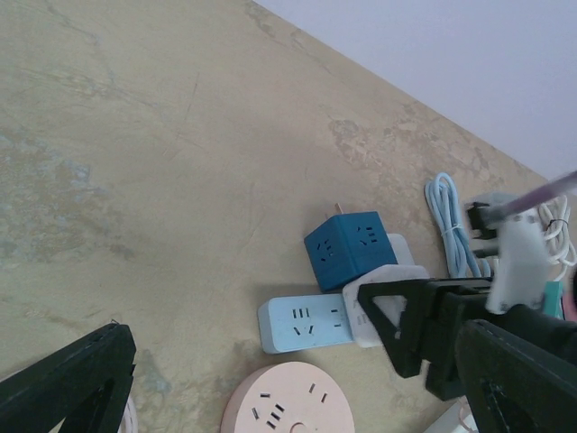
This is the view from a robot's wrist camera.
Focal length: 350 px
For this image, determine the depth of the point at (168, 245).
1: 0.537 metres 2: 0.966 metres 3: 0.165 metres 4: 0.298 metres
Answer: 4
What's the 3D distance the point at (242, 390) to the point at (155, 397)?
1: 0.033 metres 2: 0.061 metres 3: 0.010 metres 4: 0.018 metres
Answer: 2
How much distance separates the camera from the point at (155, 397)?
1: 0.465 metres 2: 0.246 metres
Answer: 2
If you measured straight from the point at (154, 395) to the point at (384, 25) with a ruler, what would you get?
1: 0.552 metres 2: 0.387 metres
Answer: 1
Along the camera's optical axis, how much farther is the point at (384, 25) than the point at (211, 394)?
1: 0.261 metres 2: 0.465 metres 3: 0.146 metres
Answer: 1
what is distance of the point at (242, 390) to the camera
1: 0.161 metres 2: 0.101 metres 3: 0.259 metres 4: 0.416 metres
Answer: 3
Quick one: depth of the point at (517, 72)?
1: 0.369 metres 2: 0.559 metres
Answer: 2
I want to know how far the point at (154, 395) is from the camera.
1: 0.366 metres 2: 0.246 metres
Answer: 2
